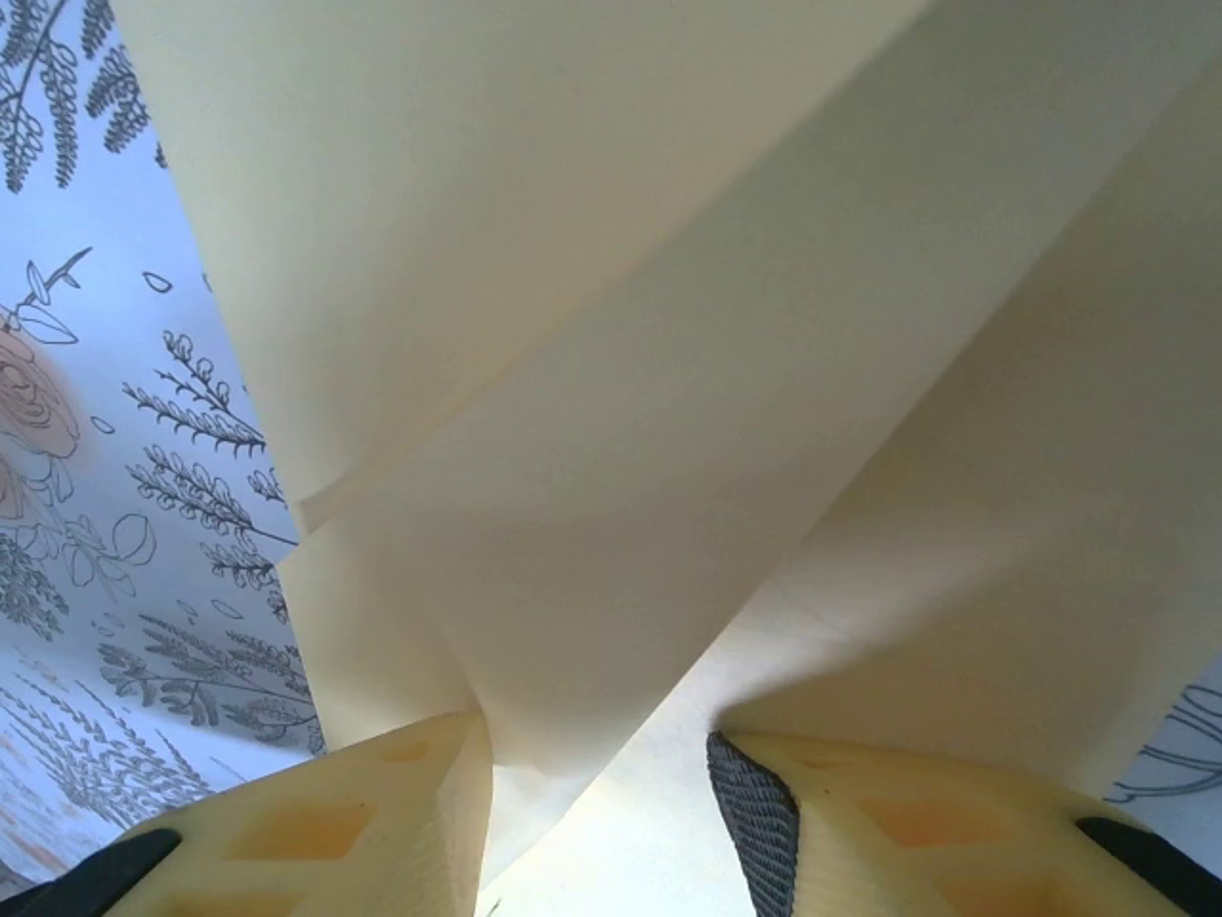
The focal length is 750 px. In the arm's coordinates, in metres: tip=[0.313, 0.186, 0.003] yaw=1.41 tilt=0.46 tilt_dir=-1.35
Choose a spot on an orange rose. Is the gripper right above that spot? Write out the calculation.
Orange rose: at (35, 415)
Where the gripper would land: (630, 732)
Offset right in the image ≈ -0.105 m
Offset up in the image ≈ 0.021 m
Image right, in the arm's axes = (cos(yaw), sin(yaw)) = (cos(1.41), sin(1.41)) = (0.160, 0.987)
Image up, in the arm's axes = (-sin(yaw), cos(yaw)) = (-0.987, 0.160)
Move = offset right · image right + offset up · image up = -0.105 · (0.160, 0.987) + 0.021 · (-0.987, 0.160) = (-0.038, -0.100) m
New position = tip + move = (0.313, 0.186) + (-0.038, -0.100) = (0.275, 0.086) m
Length of the move = √((-0.038)² + (-0.100)²) = 0.107 m
Lined up (within 0.02 m)? 0.107 ≥ 0.02, so no
